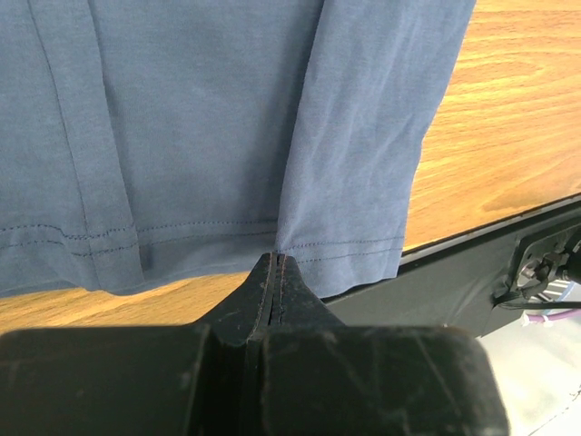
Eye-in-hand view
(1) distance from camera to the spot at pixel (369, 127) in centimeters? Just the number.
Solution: 17.0
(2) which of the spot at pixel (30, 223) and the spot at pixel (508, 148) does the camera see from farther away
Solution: spot at pixel (508, 148)
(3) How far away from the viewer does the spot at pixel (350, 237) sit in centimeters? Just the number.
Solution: 18.6
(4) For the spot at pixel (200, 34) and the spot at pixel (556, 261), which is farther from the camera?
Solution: spot at pixel (556, 261)
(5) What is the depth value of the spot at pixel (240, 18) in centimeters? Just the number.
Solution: 12.6
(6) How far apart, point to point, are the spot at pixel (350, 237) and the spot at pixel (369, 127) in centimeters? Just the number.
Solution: 5.6
